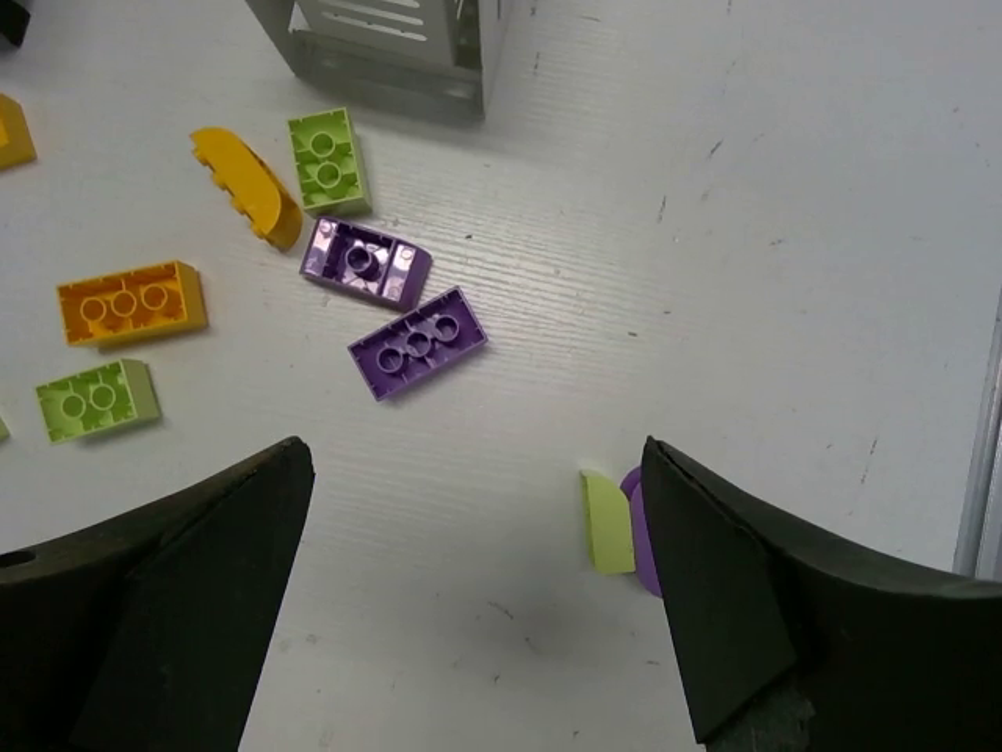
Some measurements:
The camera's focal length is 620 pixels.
The length of the purple lego located at (436, 336) is about 6.4 centimetres.
The width of the purple lego located at (436, 336) is 3.2 centimetres.
From the lens, the purple lego located at (436, 336) is about 30.7 centimetres away.
